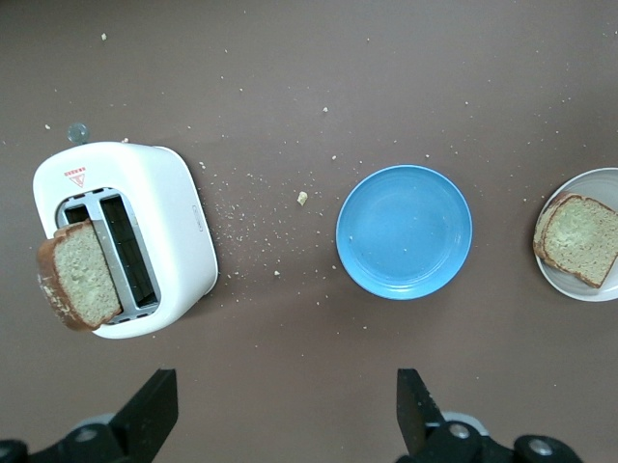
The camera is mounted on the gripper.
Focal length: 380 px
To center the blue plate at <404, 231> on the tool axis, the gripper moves 0.147 m to the right and 0.033 m up.
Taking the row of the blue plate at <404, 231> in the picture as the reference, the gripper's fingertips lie below it.
